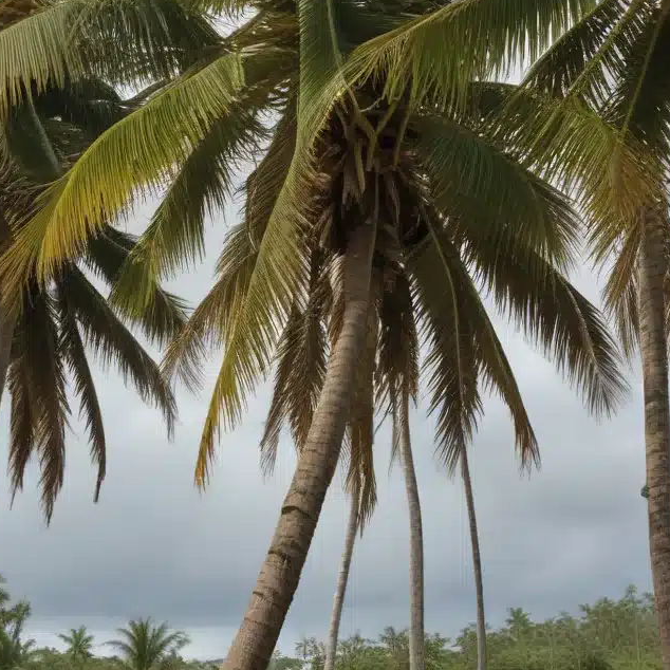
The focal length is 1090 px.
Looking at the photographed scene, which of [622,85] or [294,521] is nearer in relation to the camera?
[294,521]

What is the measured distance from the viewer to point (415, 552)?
1554cm

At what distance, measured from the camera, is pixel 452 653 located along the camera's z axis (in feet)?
102

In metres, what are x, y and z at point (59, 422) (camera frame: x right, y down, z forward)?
(-3.97, 1.26, 15.57)

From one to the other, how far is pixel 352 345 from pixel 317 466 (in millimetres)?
1137

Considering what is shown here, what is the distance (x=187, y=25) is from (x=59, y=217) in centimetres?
250

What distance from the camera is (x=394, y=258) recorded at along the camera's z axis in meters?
9.79

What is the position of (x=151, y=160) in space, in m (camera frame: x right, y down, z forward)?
(-1.43, -1.36, 8.38)

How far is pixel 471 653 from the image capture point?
30313 mm

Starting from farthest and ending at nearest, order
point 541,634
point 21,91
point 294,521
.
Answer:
point 541,634
point 21,91
point 294,521

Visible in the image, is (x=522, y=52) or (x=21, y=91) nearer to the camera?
(x=522, y=52)

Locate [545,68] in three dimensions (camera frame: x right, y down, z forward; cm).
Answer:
(191, -242, 986)

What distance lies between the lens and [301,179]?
26.6 feet

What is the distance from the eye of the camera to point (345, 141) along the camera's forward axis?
31.0ft

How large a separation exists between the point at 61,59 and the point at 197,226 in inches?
76.0

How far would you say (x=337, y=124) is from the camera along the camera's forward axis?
944 centimetres

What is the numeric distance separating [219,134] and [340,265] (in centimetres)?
162

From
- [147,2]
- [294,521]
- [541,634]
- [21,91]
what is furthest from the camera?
[541,634]

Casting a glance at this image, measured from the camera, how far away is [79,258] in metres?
14.9

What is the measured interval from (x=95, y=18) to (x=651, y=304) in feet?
17.0

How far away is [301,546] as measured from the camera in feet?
25.0

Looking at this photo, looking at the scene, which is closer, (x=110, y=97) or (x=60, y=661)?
(x=110, y=97)

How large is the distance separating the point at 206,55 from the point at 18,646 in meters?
24.3
